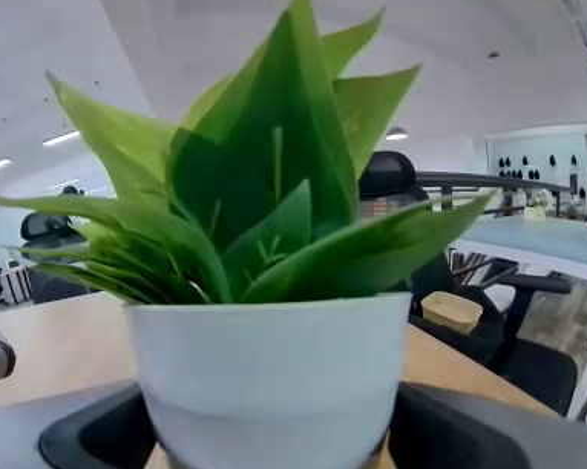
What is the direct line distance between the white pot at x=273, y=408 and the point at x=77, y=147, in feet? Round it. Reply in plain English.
Straight-line distance, the white pot at x=273, y=408 to the point at x=77, y=147: 20 feet.
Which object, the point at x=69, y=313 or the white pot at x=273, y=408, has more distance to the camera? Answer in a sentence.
From the camera's viewpoint, the farther of the point at x=69, y=313 and the white pot at x=273, y=408 is the point at x=69, y=313.
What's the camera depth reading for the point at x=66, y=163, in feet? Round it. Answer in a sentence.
From the lens, the point at x=66, y=163 is about 12 feet away.
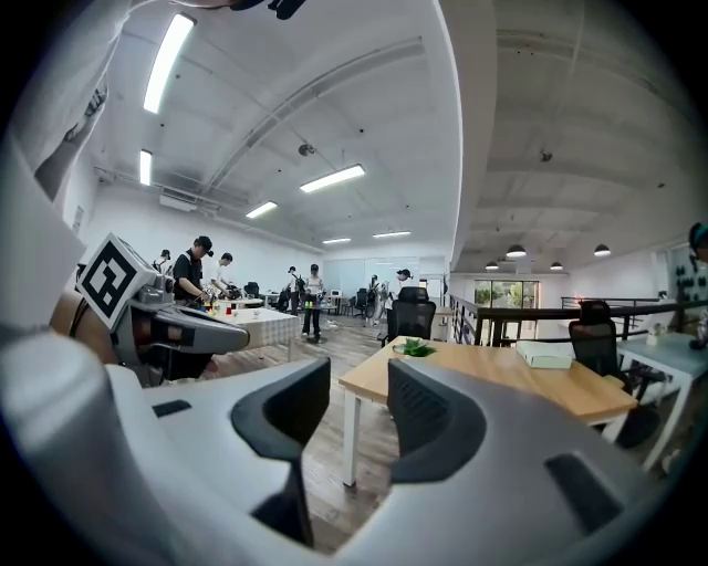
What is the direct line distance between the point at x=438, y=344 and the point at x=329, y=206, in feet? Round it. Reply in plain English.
Straight-line distance, the point at x=438, y=344 to the point at x=329, y=206: 16 feet.
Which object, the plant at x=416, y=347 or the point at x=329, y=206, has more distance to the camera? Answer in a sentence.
From the camera's viewpoint, the farther of the plant at x=416, y=347 and the point at x=329, y=206 is the point at x=329, y=206.
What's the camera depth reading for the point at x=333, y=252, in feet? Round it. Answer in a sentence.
From the lens, the point at x=333, y=252 is about 22 feet away.
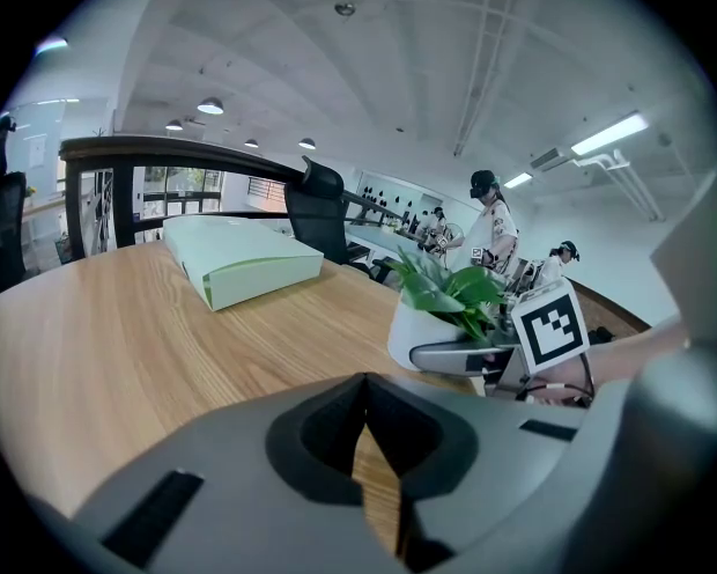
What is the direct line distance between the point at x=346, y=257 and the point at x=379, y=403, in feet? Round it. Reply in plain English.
Straight-line distance, the point at x=346, y=257 to the point at x=379, y=403: 3 feet.
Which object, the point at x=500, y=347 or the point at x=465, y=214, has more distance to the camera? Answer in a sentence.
From the camera's viewpoint, the farther of the point at x=500, y=347 and the point at x=465, y=214 is the point at x=465, y=214.
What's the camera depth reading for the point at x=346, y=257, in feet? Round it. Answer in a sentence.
From the lens, the point at x=346, y=257 is about 3 feet away.
